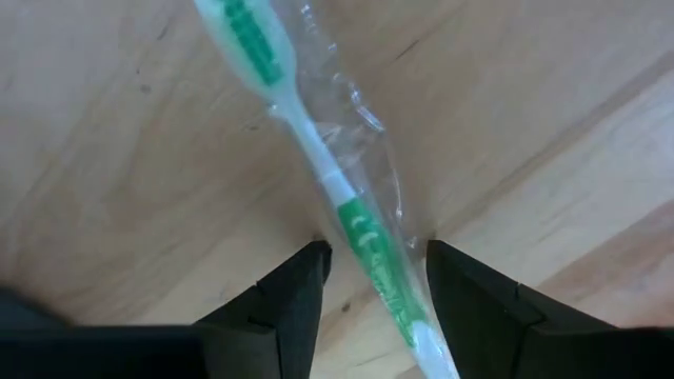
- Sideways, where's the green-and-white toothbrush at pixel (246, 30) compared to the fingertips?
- 1.2 inches to the left
